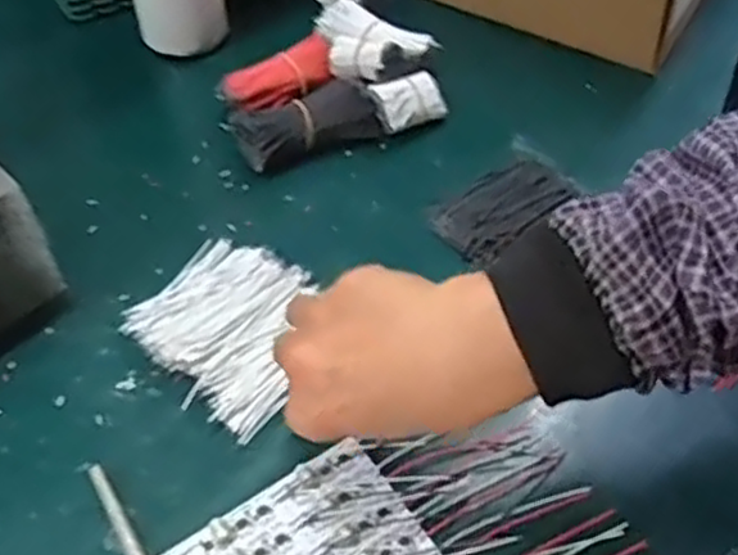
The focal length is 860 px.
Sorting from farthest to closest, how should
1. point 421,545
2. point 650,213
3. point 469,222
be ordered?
1. point 469,222
2. point 421,545
3. point 650,213

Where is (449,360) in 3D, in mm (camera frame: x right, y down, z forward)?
(32, 32, 334)

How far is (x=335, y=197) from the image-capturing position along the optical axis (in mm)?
577

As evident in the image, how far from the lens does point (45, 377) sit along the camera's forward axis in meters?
0.490

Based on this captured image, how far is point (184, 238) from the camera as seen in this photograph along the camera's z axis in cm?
55.5

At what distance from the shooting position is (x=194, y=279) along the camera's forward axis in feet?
1.711

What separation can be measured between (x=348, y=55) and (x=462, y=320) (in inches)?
12.93

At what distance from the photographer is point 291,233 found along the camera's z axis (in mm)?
558

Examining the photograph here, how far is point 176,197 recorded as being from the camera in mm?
574

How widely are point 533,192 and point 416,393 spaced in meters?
0.250

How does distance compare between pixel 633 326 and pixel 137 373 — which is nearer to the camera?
pixel 633 326

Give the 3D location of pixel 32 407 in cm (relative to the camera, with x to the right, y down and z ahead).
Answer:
(-17.5, 6.8, 47.7)

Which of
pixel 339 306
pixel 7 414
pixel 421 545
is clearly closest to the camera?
pixel 339 306

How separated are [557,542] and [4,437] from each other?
0.286 m

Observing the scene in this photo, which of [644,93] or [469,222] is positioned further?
[644,93]

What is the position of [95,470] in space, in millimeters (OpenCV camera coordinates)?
(-132, 94, 441)

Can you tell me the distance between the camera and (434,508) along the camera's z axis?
424 mm

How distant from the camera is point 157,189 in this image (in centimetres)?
57.9

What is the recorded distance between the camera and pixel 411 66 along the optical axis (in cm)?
61.9

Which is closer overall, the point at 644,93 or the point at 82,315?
the point at 82,315

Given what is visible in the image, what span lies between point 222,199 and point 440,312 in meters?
0.274

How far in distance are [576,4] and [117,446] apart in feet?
1.441

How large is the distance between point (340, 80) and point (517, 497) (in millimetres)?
319
